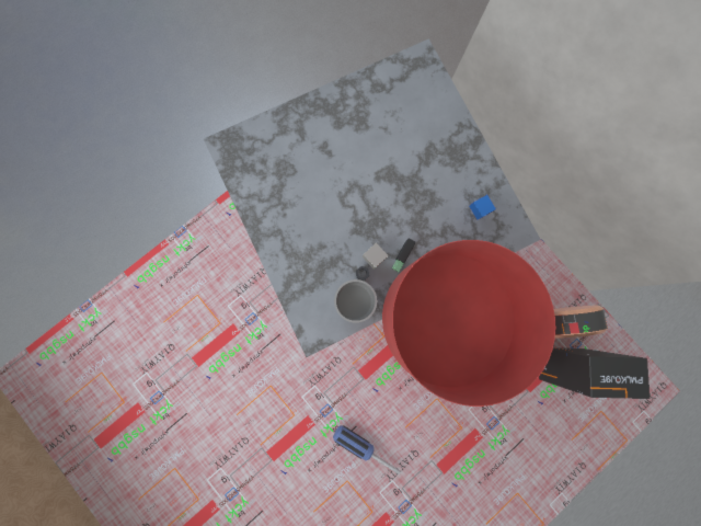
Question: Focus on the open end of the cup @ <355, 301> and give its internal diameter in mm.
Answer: Approx. 54 millimetres

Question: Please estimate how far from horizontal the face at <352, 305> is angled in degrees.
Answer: Approx. 0°

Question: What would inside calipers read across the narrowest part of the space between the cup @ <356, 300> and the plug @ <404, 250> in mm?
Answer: Approx. 48 millimetres

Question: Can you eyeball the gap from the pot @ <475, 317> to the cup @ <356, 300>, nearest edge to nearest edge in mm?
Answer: Approx. 14 millimetres

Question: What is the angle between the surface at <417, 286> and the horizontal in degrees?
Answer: Approx. 0°

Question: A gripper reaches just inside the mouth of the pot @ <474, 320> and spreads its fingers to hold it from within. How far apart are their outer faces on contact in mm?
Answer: Approx. 198 millimetres

